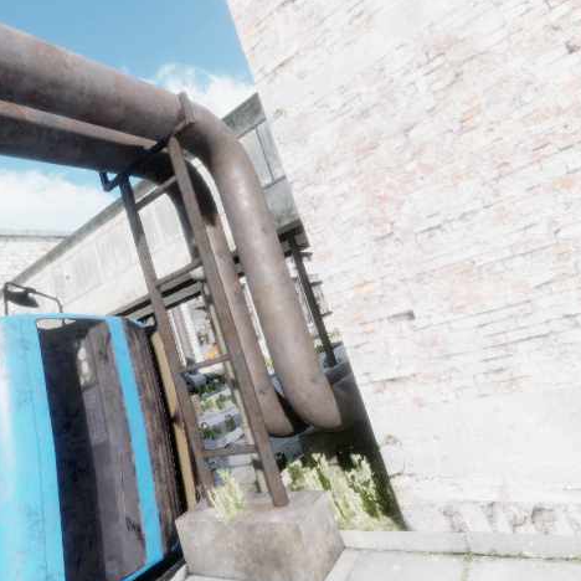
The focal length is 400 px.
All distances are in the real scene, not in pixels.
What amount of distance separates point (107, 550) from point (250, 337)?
285 centimetres

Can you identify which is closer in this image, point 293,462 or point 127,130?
point 127,130

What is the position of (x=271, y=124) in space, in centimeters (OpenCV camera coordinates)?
(-22, -186, 435)

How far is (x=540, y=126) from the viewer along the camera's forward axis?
3108 mm

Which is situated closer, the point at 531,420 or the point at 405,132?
the point at 531,420

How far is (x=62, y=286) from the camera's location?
19.9 m

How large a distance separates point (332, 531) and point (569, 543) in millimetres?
1975

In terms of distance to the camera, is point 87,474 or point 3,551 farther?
point 87,474

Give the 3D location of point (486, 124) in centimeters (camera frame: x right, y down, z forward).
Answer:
(161, -138, 330)

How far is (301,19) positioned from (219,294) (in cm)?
303

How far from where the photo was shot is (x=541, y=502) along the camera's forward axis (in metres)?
3.40

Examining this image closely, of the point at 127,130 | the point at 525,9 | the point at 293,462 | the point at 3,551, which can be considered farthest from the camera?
the point at 293,462

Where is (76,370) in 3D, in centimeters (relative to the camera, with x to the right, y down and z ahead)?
(-270, 99, 492)

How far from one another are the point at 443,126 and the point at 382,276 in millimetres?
1431

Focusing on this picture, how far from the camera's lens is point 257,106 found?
30.0 ft

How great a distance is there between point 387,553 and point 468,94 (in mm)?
4195

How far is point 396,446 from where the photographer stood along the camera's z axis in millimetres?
3994

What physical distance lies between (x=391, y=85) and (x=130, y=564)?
549cm

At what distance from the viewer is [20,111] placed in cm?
373

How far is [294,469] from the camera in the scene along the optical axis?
6.35 metres

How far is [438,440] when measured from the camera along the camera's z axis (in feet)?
12.4

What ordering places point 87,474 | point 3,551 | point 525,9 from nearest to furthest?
point 525,9 → point 3,551 → point 87,474

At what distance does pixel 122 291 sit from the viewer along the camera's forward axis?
12457mm
